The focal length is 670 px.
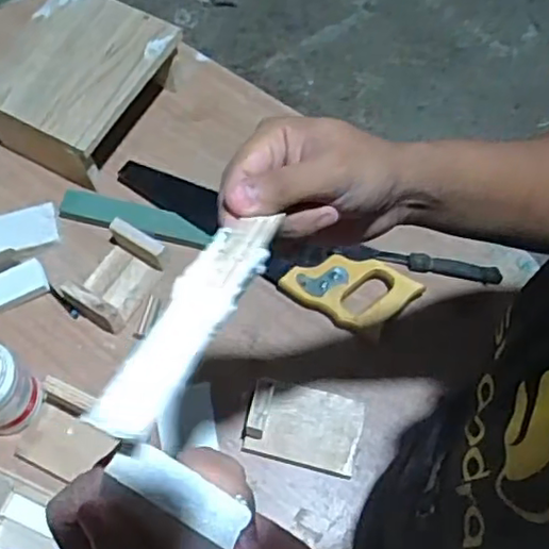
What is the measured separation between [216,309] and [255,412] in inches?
17.35

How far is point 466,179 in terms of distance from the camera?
16.39 inches

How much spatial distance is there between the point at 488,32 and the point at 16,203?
1628 millimetres

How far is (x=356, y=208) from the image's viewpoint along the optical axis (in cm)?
37.4

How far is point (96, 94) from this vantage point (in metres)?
0.841

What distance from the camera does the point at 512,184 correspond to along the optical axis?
16.91 inches

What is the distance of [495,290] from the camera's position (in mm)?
820

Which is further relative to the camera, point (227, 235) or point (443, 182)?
point (443, 182)

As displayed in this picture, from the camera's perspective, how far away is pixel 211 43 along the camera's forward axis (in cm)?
198.3

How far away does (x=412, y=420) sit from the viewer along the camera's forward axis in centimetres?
75.2

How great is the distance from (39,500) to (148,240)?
319 mm

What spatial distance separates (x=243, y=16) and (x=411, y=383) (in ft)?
5.088

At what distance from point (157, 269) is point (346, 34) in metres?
1.417

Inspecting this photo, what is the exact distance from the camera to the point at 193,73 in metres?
0.968

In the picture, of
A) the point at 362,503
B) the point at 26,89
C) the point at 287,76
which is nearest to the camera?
the point at 362,503

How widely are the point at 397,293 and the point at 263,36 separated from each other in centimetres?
140.8

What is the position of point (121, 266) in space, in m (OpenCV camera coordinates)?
(-0.193, -0.010, 0.841)

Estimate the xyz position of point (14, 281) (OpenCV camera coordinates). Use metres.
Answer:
(-0.322, 0.009, 0.819)

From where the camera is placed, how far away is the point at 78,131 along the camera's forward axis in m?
0.816

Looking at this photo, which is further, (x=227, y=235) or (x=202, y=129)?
(x=202, y=129)

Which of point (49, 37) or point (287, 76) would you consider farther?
point (287, 76)

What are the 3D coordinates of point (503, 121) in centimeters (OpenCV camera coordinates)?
(63.2, -41.9, 189.2)

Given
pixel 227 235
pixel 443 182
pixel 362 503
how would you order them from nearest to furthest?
pixel 227 235
pixel 443 182
pixel 362 503
